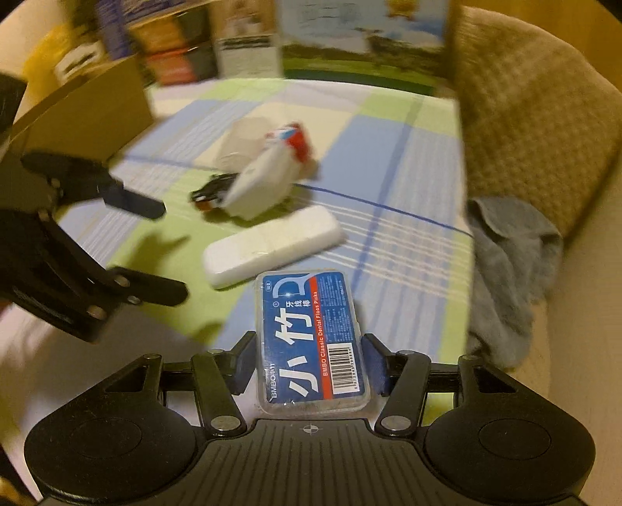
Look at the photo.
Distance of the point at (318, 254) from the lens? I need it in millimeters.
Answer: 231 millimeters.
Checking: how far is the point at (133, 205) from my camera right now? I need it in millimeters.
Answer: 193 millimeters.
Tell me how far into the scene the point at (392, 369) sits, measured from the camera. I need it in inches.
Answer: 3.8 inches.
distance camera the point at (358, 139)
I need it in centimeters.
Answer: 32.2 centimeters.
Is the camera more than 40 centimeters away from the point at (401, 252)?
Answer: No.
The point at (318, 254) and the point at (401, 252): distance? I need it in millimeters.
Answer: 68 millimeters.
